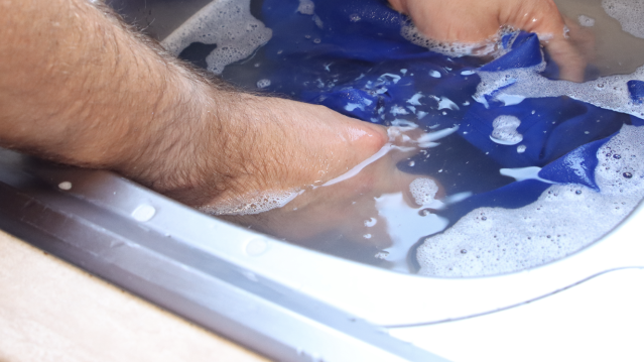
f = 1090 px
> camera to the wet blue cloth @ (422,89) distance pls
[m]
I'd say 0.637 m.
